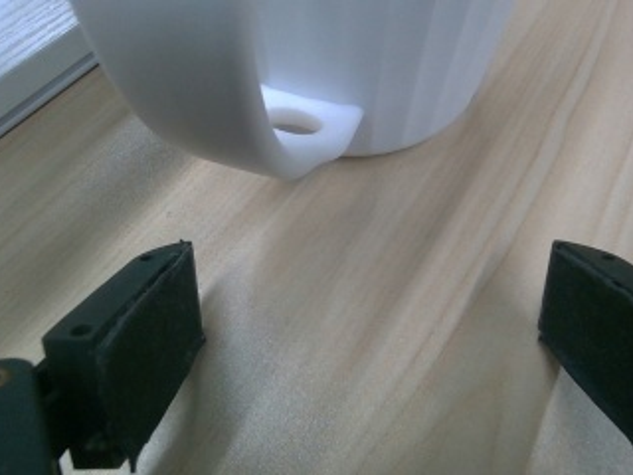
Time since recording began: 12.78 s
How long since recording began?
It has been 12.78 s since recording began.
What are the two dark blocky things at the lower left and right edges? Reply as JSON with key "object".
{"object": "gripper fingers"}
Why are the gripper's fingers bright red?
The gripper's fingers aren't red; they are black.
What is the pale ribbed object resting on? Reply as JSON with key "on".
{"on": "wood-grain surface"}
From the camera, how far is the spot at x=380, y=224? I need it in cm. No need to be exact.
11 cm
